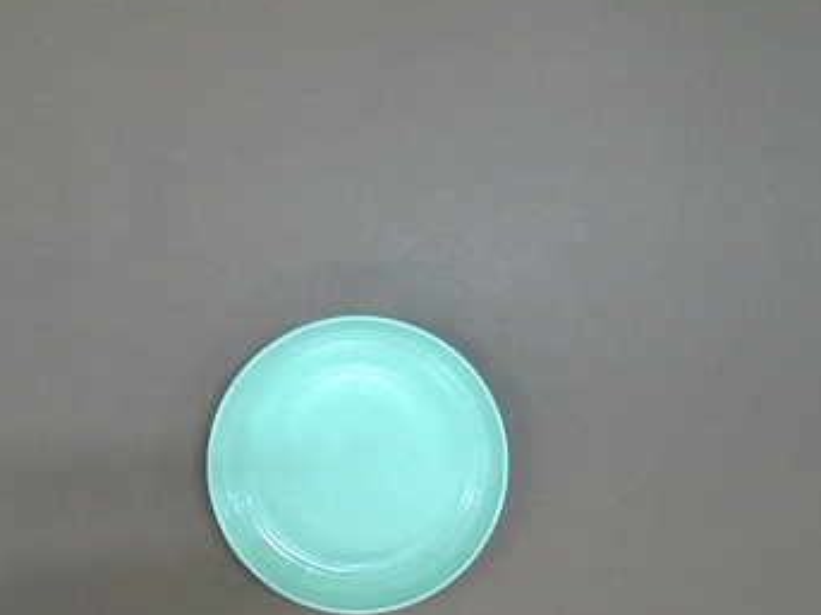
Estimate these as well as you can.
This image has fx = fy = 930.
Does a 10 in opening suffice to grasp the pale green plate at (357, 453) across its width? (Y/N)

Y.

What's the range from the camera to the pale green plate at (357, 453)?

62.8 cm.

